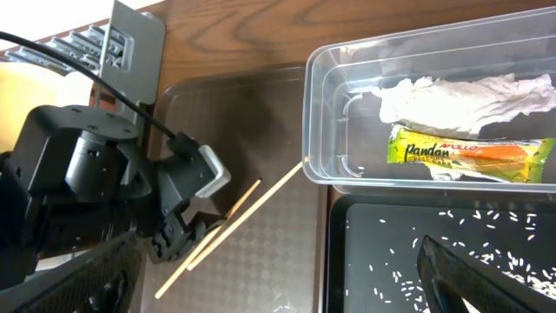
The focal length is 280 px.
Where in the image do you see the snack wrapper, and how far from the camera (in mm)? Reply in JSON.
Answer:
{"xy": [470, 152], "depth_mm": 273}

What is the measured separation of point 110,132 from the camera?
0.21 metres

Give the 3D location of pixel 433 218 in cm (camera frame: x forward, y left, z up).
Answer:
(29.5, -16.7, -6.7)

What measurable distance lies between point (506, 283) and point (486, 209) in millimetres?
266

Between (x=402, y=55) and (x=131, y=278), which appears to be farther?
(x=402, y=55)

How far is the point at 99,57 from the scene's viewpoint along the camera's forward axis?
1.702 ft

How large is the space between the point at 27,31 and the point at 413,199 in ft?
3.04

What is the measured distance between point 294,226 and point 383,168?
0.13 meters

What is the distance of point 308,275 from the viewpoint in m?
0.33

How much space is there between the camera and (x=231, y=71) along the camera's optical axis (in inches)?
17.17

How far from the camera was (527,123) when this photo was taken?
26.6 centimetres

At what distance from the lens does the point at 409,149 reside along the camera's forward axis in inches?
11.41

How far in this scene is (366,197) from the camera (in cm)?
32.4

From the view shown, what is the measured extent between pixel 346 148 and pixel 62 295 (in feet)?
1.00

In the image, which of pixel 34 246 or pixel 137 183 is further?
pixel 137 183

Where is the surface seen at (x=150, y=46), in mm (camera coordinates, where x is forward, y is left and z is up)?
(487, 217, 189)

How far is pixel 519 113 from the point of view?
10.29 inches

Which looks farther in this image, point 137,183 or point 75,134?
point 137,183

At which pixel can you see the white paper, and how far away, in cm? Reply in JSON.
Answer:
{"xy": [452, 96], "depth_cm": 27.9}
